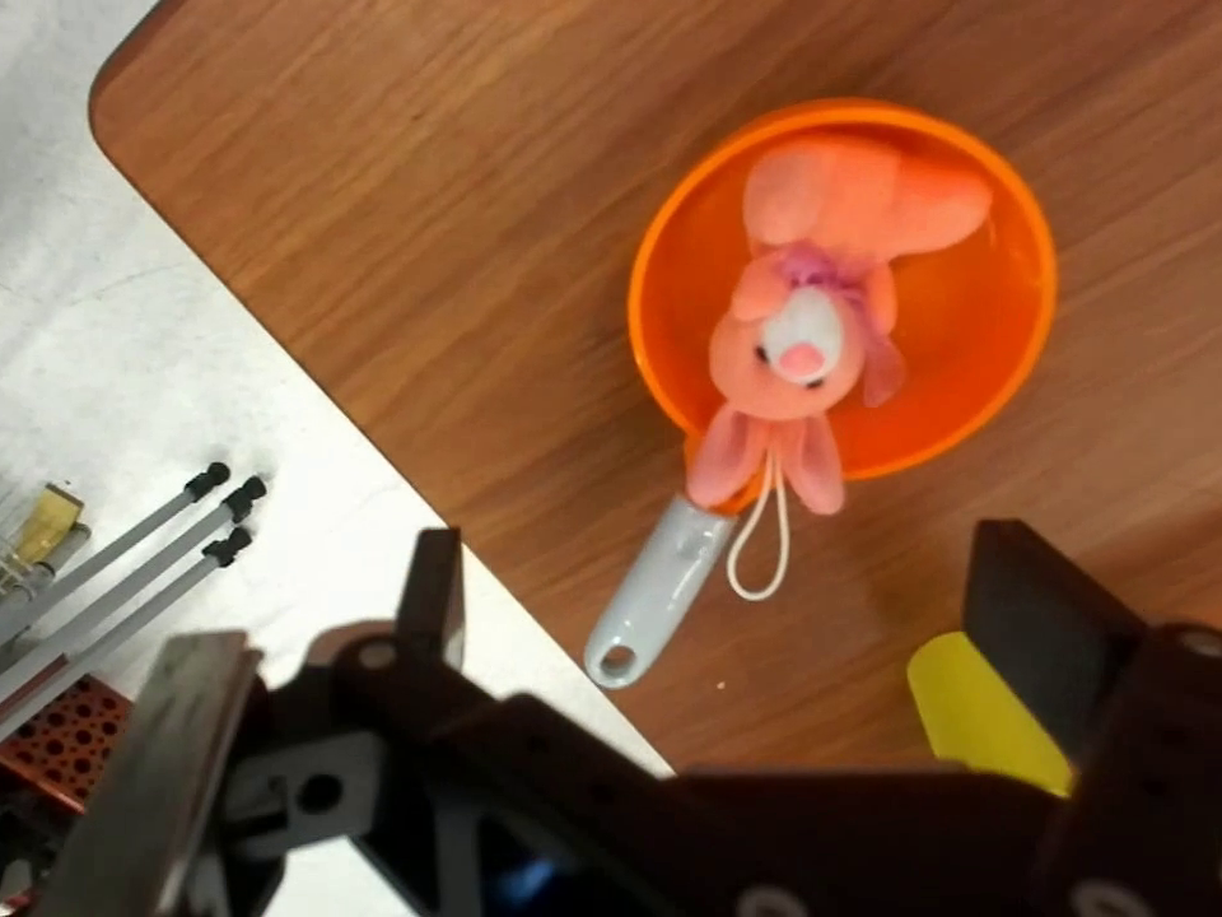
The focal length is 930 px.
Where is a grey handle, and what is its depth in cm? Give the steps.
Position in the image: (680, 555)
Edges: (625, 577), (685, 613)
Span in the image = √((685 - 625)² + (613 - 577)²) = 70 px
True span ≈ 2.0 cm
Distance = focal length · true span / span in the image = 930 · 2.0 / 70 = 26.6 cm
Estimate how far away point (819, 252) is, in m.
0.198
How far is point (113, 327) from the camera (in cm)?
107.2
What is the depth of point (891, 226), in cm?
19.9
